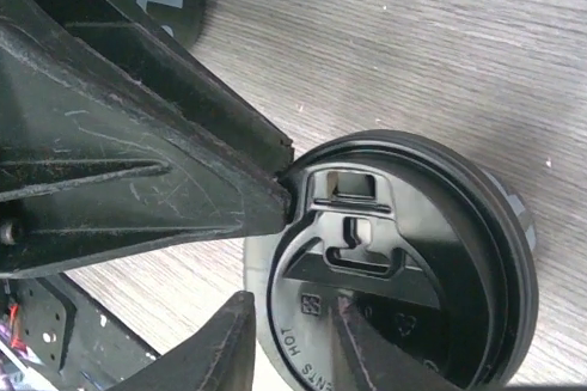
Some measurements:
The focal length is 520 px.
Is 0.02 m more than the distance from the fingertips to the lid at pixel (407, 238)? no
